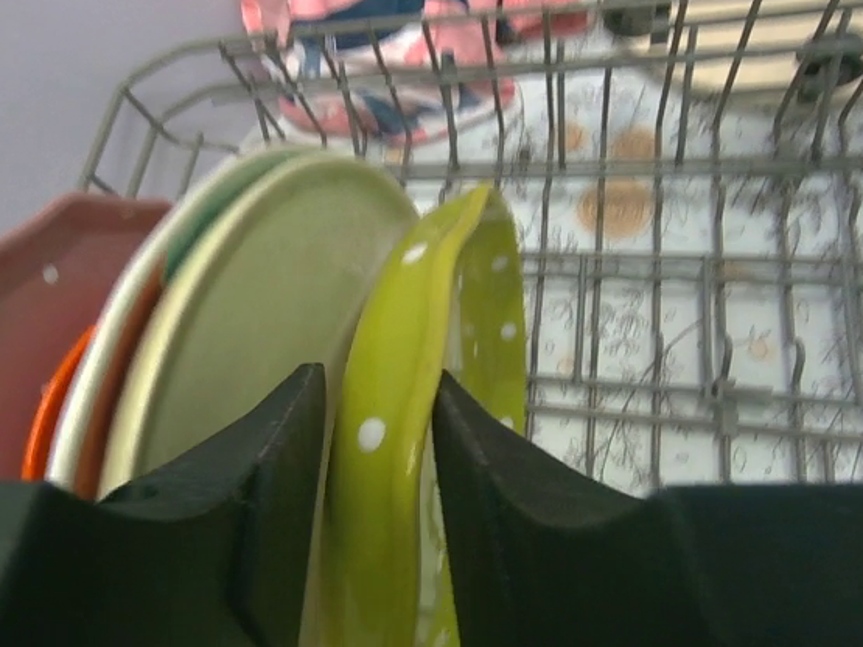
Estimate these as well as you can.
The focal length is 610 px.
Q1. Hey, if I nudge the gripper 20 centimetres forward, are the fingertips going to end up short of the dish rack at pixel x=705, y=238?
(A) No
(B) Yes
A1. A

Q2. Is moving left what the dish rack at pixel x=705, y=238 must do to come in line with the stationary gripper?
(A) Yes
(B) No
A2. A

